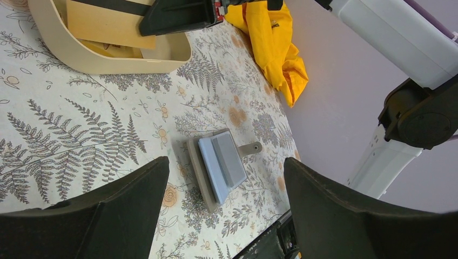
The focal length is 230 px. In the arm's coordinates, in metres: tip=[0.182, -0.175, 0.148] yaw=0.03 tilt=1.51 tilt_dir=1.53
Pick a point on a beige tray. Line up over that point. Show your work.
Beige tray: pixel (172, 53)
Going straight down, the gripper lands at: (109, 203)
Error right in the picture ≈ 0.020 m
Error up in the picture ≈ 0.241 m
Picture right, in the arm's axes = (cos(yaw), sin(yaw)) = (cos(0.03), sin(0.03)) = (1.000, 0.030)
Picture up, in the arm's axes = (-sin(yaw), cos(yaw)) = (-0.030, 1.000)
Move = error right * picture right + error up * picture up = 0.020 * (1.000, 0.030) + 0.241 * (-0.030, 1.000) = (0.013, 0.242) m
Goal = tip + move = (0.182, -0.175) + (0.013, 0.242) = (0.195, 0.067) m
Length of the move = sqrt(0.013^2 + 0.242^2) = 0.242 m
Lined up before the move (within 0.02 m)? 0.242 >= 0.02, so no
